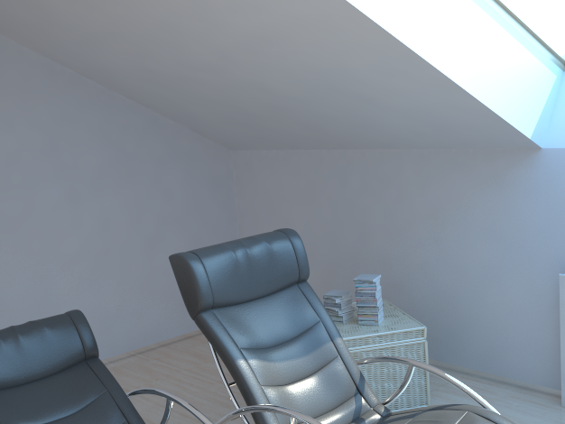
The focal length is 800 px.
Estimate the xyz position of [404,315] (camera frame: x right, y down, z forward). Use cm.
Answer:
(77, 65, 507)

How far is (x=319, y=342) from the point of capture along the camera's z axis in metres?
3.96

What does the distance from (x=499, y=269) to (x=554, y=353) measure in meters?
0.60

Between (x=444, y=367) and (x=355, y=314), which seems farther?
(x=444, y=367)

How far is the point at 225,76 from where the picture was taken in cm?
501

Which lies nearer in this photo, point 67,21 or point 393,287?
point 67,21

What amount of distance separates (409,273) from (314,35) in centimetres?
217

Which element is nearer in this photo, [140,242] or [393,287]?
[393,287]

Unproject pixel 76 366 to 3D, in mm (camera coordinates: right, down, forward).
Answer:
(-1023, 768, 3905)

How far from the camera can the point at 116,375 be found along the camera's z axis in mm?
5852

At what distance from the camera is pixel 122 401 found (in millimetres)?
3744

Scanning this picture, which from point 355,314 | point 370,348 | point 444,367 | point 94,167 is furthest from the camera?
point 94,167

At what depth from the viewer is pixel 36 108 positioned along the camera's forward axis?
5654 millimetres

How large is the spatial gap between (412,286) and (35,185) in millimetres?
2765

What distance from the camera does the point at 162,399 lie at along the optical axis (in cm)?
532

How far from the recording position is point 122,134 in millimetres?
6134

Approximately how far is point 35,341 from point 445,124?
2.62 metres

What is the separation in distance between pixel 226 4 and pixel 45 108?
2.26 meters

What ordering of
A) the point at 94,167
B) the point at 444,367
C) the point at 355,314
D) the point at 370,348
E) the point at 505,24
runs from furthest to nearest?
the point at 94,167 > the point at 444,367 > the point at 355,314 > the point at 370,348 > the point at 505,24

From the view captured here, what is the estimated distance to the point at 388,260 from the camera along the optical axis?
5.73 m

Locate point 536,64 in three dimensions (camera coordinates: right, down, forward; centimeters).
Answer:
(143, -83, 462)

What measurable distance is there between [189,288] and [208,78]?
1867 mm

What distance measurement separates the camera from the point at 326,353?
3.94 m
